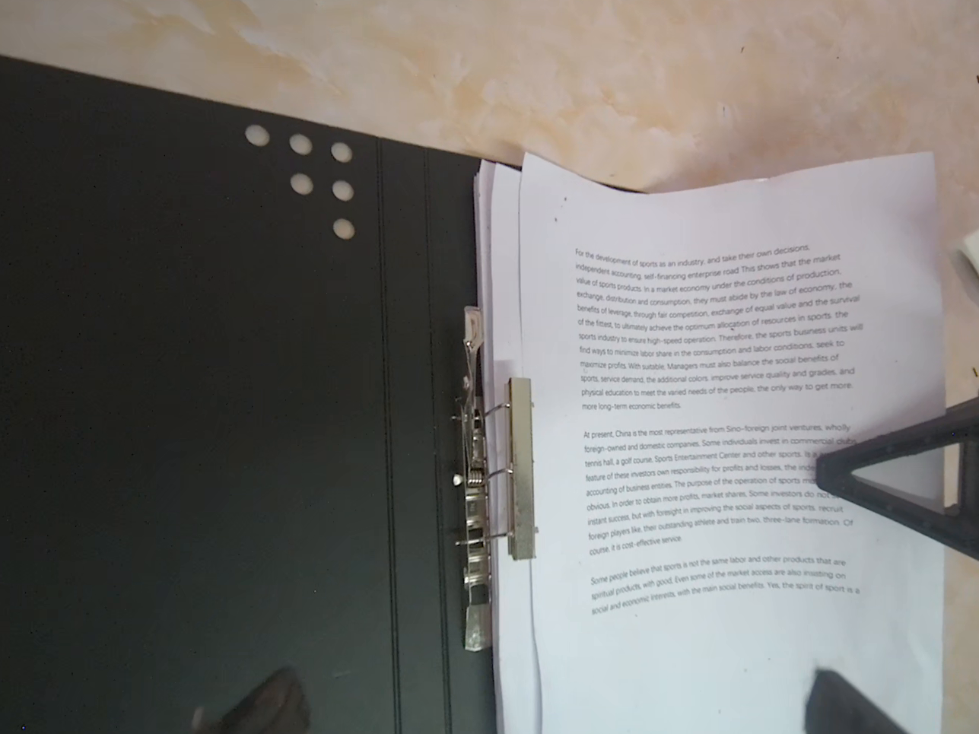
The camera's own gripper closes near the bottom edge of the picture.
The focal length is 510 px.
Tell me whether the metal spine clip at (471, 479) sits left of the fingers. yes
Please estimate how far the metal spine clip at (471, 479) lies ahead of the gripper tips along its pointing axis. 0.120 metres
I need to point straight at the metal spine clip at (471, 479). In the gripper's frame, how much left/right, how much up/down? left 0.032 metres, then down 0.034 metres
